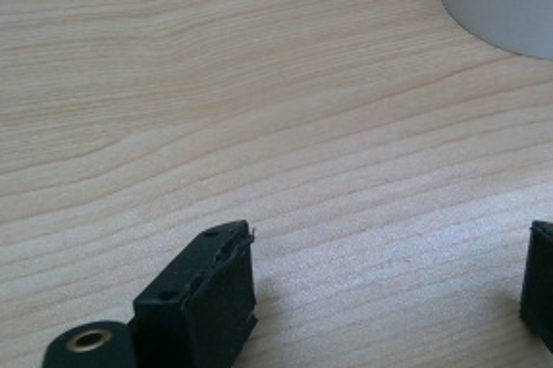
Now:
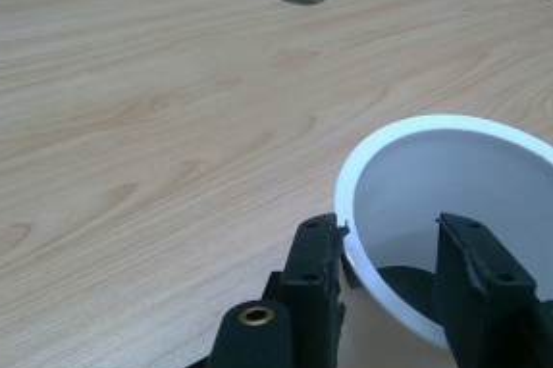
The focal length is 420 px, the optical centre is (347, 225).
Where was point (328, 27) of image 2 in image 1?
out of view
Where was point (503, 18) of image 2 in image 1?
out of view
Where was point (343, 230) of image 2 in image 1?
on the gripper
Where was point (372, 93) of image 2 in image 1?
out of view
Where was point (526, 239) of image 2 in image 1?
out of view
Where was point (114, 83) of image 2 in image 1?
out of view
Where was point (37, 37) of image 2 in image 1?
out of view
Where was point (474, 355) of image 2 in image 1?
on the gripper
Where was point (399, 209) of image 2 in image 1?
out of view
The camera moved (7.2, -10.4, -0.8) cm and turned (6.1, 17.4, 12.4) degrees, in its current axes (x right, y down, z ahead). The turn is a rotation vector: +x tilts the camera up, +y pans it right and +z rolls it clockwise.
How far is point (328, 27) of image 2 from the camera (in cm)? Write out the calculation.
In image 1: out of view, so can't triangulate
Depth ≈ 34.8 cm
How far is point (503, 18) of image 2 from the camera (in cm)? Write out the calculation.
In image 1: out of view, so can't triangulate
Depth ≈ 40.1 cm
